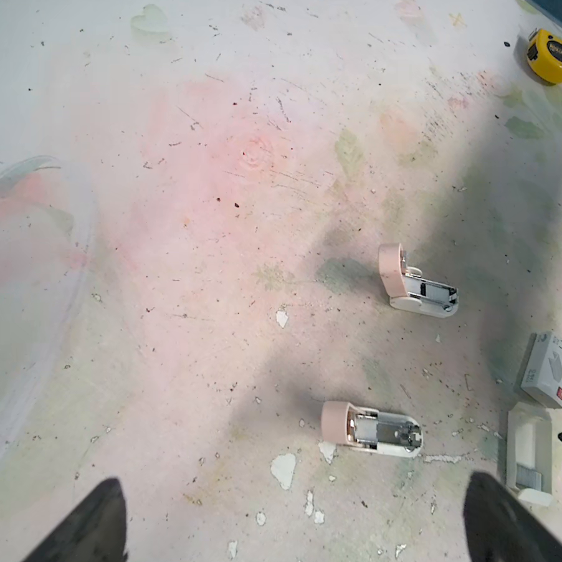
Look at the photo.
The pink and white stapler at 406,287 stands 6.0cm high.
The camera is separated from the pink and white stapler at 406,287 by 33.3cm.
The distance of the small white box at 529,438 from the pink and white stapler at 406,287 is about 15.3cm.
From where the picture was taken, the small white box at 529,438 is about 33.9cm away.
